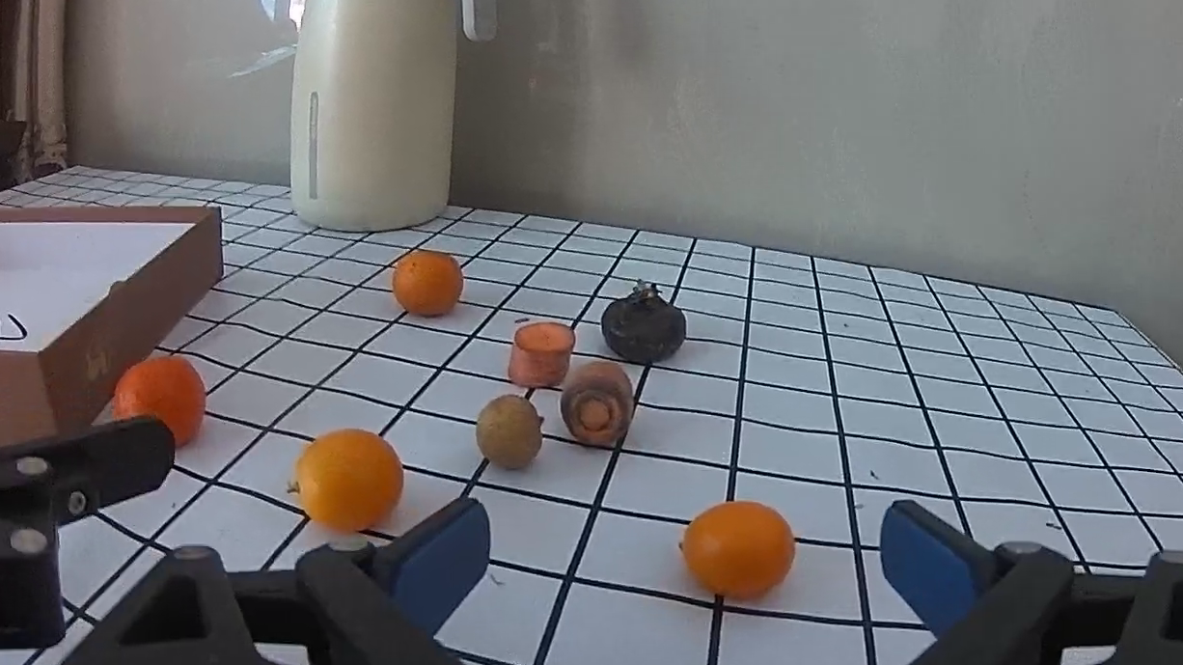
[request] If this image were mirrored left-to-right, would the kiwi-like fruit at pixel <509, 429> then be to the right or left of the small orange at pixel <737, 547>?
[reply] right
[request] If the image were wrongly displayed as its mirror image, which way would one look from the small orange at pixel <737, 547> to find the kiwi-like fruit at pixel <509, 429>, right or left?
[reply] right
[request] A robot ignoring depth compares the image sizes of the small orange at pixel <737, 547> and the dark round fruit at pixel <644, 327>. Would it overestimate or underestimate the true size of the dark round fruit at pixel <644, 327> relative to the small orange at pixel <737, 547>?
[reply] underestimate
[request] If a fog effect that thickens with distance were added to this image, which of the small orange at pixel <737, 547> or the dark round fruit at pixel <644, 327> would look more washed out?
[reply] the dark round fruit
